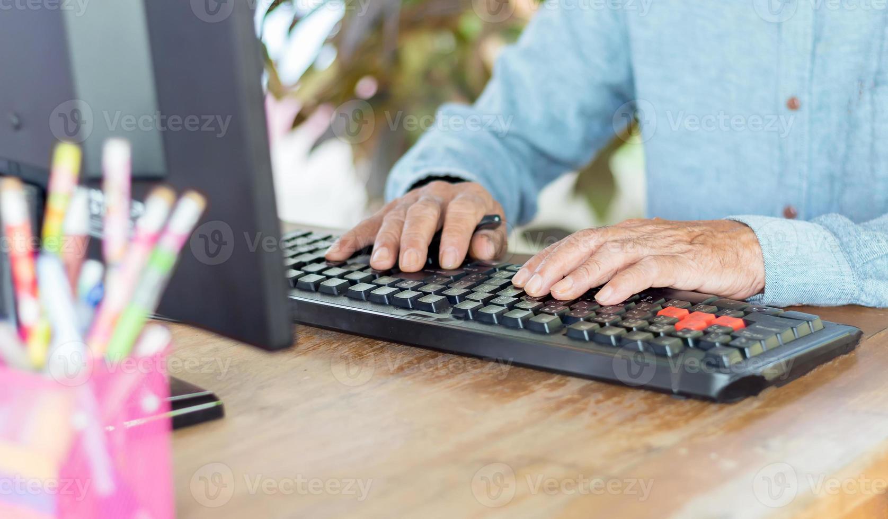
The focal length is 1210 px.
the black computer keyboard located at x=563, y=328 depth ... 0.832 m.
